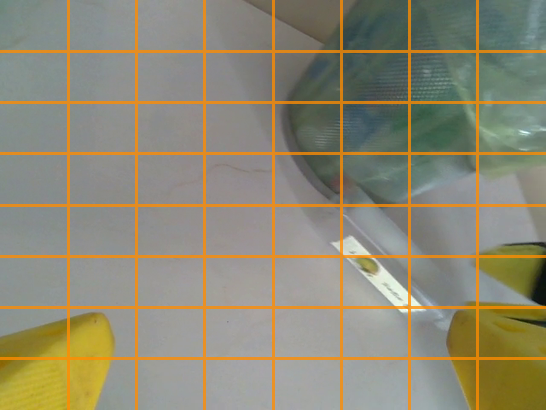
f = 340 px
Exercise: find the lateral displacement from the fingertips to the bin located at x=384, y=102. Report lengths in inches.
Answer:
Right by 3.8 inches.
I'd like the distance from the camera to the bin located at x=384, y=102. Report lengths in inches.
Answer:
Approximately 12.0 inches.
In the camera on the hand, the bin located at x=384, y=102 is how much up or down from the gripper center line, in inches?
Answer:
Up by 0.9 inches.
